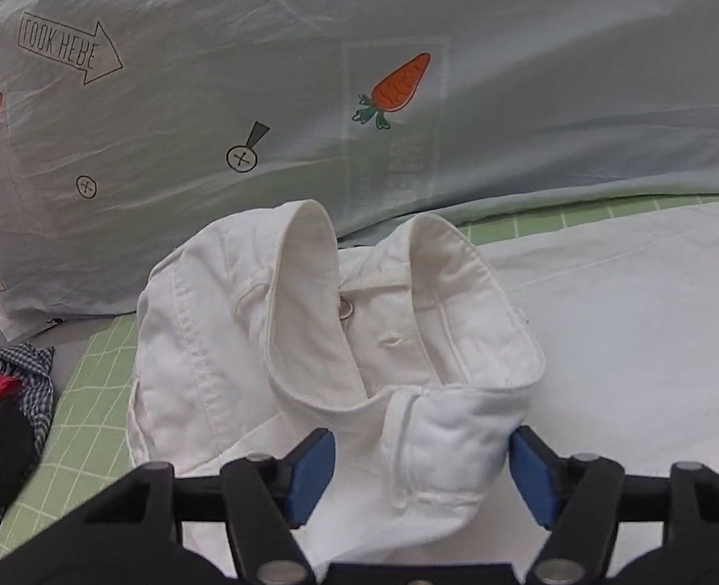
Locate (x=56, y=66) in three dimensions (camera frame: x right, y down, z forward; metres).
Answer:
(-0.303, -0.219, 0.358)

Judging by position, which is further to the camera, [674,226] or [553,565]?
[674,226]

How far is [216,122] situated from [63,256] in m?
0.300

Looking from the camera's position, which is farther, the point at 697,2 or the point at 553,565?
the point at 697,2

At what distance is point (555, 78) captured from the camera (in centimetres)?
30.4

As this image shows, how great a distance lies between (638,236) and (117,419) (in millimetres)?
394

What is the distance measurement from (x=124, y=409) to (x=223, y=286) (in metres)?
0.238

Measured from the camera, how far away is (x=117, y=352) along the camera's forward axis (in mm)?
438

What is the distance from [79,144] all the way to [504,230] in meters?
0.411

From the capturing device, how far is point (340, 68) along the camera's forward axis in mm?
332

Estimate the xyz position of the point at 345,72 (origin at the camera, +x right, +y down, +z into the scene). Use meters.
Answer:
(-0.015, -0.164, 0.333)

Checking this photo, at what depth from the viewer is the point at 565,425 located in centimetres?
18.4

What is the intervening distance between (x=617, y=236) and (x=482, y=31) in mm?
174

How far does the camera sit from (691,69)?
27.0cm

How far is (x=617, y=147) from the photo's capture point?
32.2 centimetres

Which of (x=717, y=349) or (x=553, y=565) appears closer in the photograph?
(x=553, y=565)

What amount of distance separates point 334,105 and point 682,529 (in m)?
0.352

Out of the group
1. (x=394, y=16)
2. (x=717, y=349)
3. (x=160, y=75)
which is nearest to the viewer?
(x=717, y=349)

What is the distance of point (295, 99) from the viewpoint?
0.351m

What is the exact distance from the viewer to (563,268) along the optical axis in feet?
0.813

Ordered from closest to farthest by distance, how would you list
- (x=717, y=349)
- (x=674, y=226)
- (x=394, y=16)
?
(x=717, y=349) < (x=674, y=226) < (x=394, y=16)

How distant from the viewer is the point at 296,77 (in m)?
0.340

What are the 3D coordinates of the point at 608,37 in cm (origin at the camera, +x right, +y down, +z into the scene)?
(17.2, -18.8, 27.6)
